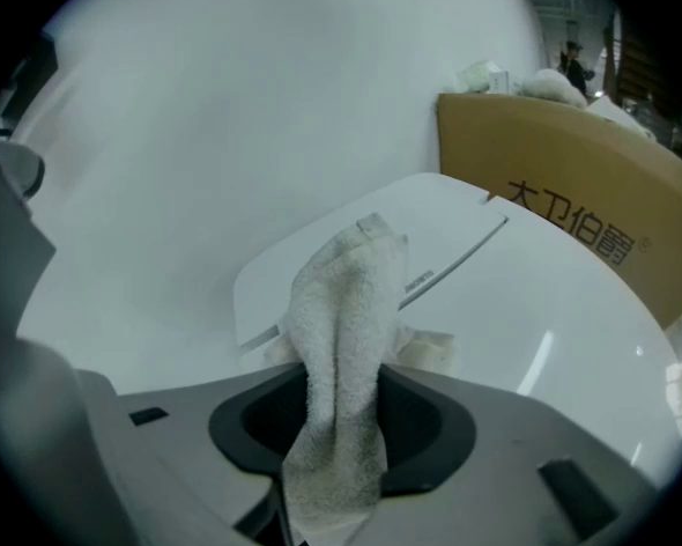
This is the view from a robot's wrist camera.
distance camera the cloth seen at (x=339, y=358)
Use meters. It's roughly 0.093 meters from the lens.
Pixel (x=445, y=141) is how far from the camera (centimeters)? Approximately 40.2 centimeters.
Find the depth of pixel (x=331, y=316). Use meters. 0.100 meters.
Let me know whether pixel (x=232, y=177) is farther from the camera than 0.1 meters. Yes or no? Yes
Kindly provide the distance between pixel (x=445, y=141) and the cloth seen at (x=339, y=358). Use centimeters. I'd say 62.1 centimeters.
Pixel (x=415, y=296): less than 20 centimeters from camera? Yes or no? Yes
